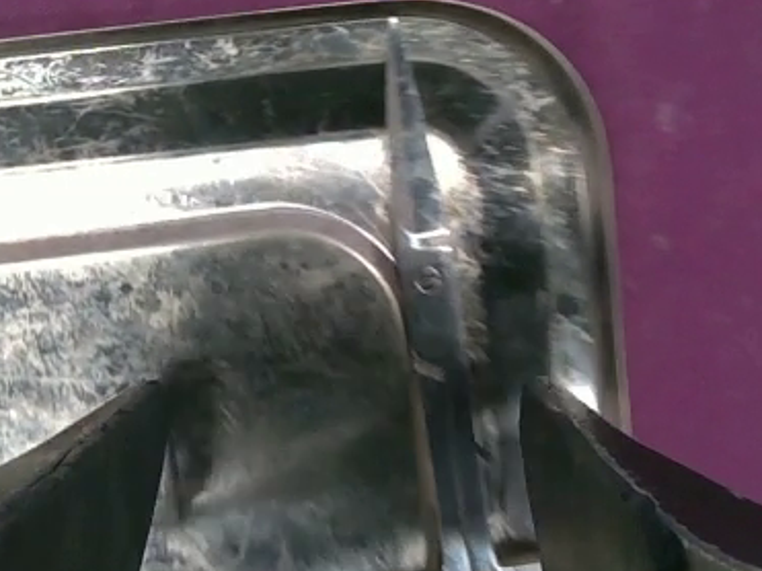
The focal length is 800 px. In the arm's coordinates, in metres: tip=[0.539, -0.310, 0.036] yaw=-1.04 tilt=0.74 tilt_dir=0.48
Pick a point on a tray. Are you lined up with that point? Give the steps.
Tray: pixel (27, 294)
Going straight down, the gripper lands at: (344, 381)
Gap right in the picture ≈ -0.060 m
Gap up in the picture ≈ 0.017 m
Picture right, in the arm's axes = (cos(yaw), sin(yaw)) = (cos(-1.04), sin(-1.04)) = (0.506, -0.862)
Picture up, in the arm's axes = (-sin(yaw), cos(yaw)) = (0.862, 0.506)
Move = gap right × picture right + gap up × picture up = -0.060 × (0.506, -0.862) + 0.017 × (0.862, 0.506) = (-0.016, 0.060) m
Goal = tip + move = (0.539, -0.310) + (-0.016, 0.060) = (0.523, -0.250) m
Length of the move = √((-0.016)² + 0.060²) = 0.062 m
Lined up (within 0.02 m)? 0.062 ≥ 0.02, so no
